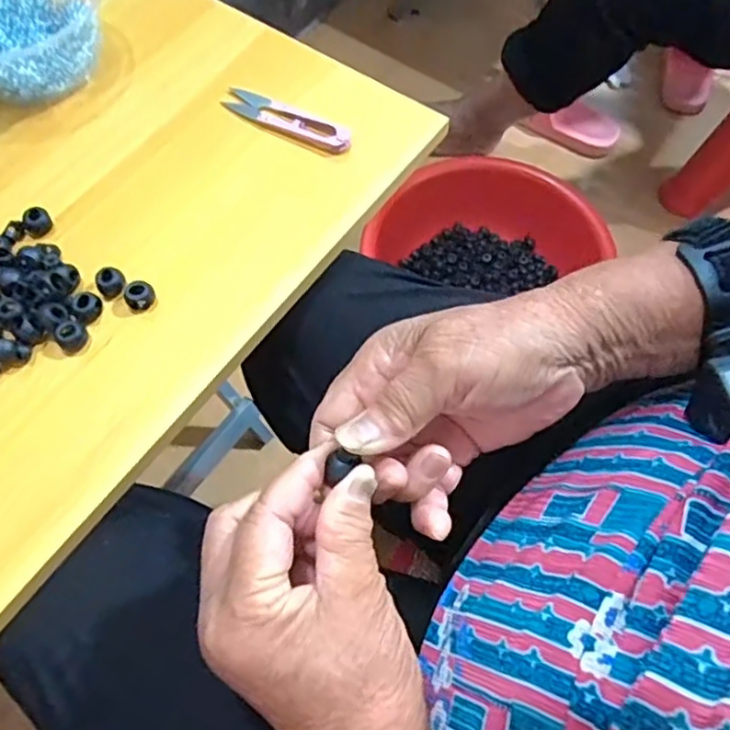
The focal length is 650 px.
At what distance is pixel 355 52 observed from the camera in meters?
1.195

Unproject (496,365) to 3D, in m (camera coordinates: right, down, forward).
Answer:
(0.053, 0.000, 0.261)

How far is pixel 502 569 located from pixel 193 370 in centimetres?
22.1

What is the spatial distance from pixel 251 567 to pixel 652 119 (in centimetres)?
119.4

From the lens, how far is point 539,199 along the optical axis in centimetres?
95.0

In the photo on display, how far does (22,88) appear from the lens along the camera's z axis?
0.448 metres

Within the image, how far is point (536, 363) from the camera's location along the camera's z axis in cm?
26.5

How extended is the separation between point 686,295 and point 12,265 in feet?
1.227

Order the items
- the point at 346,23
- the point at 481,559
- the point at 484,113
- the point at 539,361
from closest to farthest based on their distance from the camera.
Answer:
the point at 539,361 < the point at 481,559 < the point at 484,113 < the point at 346,23

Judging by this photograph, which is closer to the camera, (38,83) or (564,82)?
(38,83)

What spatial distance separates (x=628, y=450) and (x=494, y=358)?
0.246 feet

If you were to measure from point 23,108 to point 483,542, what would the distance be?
0.441 metres

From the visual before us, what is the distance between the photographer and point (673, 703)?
0.169 meters

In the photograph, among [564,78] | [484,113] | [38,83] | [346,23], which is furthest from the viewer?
[346,23]

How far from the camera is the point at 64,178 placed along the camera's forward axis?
17.35 inches

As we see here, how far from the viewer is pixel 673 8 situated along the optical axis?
0.735 meters

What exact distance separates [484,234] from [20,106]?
0.700 meters

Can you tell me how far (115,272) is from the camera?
0.400 meters

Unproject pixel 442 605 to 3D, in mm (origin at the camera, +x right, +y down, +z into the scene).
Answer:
(36, 113, 302)

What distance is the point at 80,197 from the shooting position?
0.435 metres

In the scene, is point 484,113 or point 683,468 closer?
point 683,468

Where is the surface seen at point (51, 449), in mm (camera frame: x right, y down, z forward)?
(-179, 48, 368)

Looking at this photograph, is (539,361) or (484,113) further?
(484,113)
